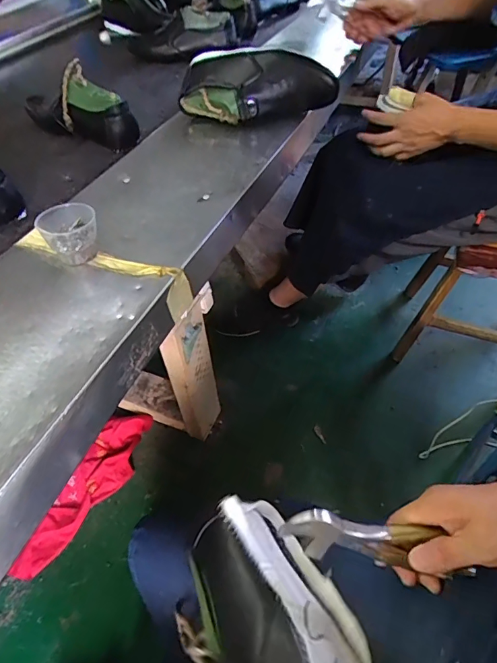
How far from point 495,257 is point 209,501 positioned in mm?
816

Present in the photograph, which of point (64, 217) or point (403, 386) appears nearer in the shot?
point (64, 217)

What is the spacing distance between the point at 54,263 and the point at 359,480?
84.8 cm

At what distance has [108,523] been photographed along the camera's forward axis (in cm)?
100.3

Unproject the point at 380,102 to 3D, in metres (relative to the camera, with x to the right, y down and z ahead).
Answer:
(0.263, -0.456, 0.865)

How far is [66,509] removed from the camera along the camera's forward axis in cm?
100.1

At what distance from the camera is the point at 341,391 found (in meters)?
1.20

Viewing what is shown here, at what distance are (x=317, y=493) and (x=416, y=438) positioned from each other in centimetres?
30.7

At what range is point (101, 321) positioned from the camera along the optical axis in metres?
0.45

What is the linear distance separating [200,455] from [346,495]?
35.9 centimetres

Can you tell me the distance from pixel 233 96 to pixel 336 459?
825 millimetres

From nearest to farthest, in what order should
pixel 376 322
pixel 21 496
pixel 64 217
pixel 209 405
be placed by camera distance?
pixel 21 496, pixel 64 217, pixel 209 405, pixel 376 322

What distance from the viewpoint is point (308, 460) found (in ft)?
3.50

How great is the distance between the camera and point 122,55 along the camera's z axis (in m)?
1.10

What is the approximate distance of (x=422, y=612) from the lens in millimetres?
383

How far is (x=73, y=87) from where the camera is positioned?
746 mm

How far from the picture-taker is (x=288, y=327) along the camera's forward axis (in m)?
1.31

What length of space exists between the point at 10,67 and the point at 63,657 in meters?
1.46

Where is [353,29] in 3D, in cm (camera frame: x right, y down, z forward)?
(22.2, -63.5, 91.5)

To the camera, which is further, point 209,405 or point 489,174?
point 209,405

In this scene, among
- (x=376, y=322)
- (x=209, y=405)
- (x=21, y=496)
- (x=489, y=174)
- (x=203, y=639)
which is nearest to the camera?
(x=21, y=496)

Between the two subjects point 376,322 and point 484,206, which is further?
point 376,322

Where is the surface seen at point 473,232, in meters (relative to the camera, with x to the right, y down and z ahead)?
(0.444, -0.195, 0.860)
